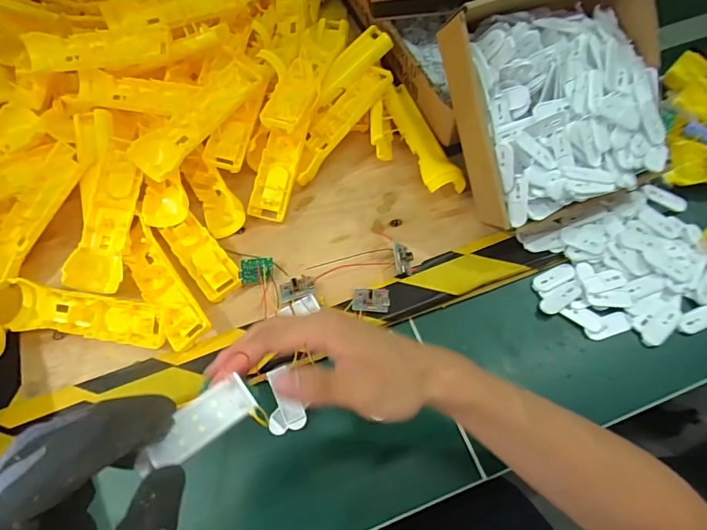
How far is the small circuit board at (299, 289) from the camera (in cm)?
45.3
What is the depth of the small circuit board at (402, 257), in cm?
46.0
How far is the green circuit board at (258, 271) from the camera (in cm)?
45.7
